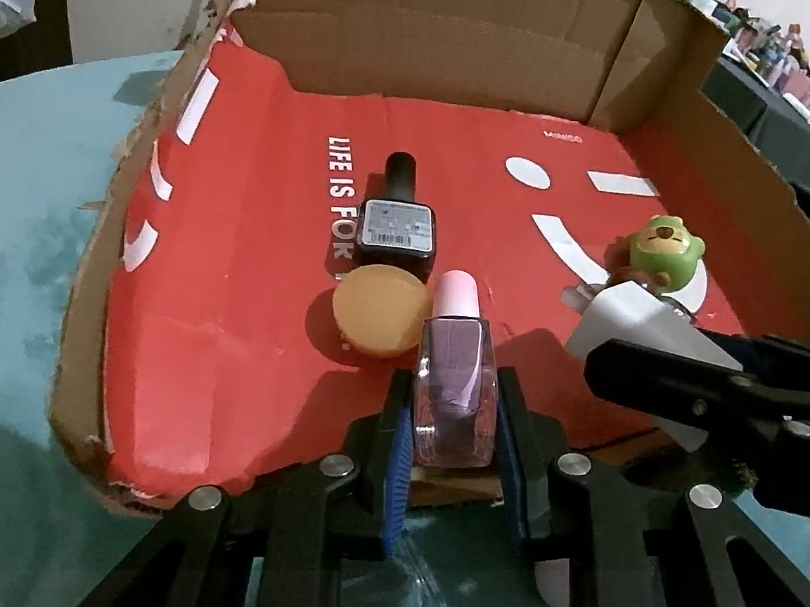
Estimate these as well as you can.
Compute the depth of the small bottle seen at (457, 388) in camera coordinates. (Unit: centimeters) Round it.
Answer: 10
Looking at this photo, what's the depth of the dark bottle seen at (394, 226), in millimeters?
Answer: 180
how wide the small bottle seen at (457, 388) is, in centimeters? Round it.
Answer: 2
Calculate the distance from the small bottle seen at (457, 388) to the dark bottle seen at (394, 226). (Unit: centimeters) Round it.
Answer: 10
